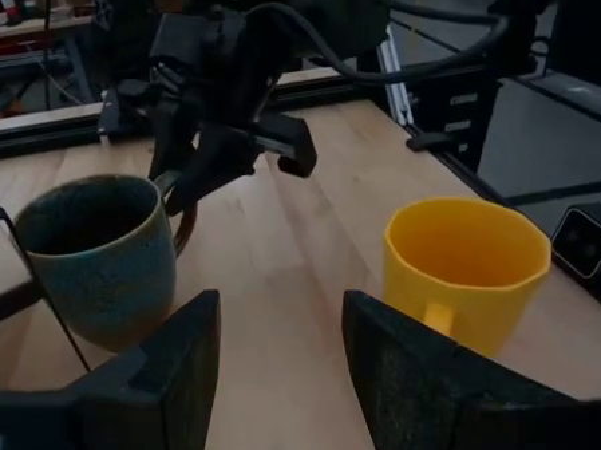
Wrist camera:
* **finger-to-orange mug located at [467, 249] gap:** 22.8 centimetres
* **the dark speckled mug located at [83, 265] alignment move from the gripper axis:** left by 10.7 centimetres; down by 4.6 centimetres
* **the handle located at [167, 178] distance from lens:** 33.9 centimetres
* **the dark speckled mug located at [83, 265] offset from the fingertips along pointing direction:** 13.5 centimetres
